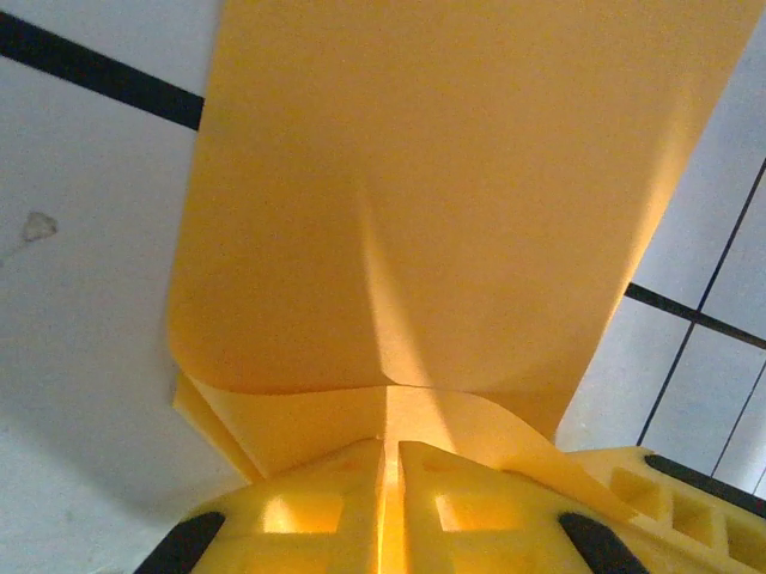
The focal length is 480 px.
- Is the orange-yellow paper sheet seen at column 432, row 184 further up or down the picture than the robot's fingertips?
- In the picture, the orange-yellow paper sheet seen at column 432, row 184 appears further up.
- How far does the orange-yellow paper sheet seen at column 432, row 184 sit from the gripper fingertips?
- Around 54 mm, I'd say.
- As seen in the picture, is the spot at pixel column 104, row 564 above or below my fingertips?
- In the picture, the spot at pixel column 104, row 564 is below the fingertips.
